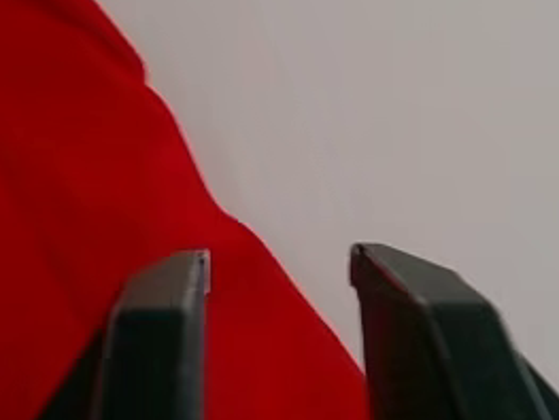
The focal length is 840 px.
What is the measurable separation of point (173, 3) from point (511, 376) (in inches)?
6.34

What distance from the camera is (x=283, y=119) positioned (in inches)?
7.85

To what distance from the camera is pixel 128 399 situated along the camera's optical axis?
6.6cm

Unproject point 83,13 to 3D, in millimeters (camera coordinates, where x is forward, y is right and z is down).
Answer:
(183, -44, -44)

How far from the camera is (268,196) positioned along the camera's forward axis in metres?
0.18

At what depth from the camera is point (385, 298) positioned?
0.283 feet

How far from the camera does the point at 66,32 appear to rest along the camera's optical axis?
180mm

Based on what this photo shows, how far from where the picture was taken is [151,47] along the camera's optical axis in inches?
7.76

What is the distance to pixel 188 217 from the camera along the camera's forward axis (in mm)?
166

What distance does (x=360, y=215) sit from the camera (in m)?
0.19

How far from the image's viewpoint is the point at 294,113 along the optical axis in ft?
0.66

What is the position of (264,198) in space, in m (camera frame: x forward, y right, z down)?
(0.184, -0.003, -0.003)

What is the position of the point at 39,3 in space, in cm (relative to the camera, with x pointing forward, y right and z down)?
(18.1, -5.4, -4.6)
